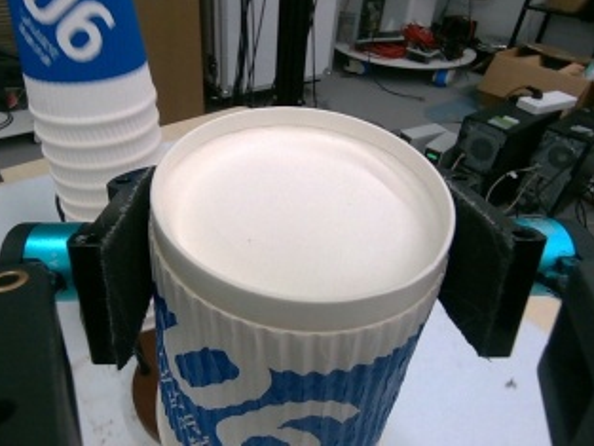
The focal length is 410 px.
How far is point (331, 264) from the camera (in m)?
0.076
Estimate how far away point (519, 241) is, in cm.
7.3
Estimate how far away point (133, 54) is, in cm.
23.8
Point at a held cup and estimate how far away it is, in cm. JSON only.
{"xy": [298, 238], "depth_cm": 7.9}
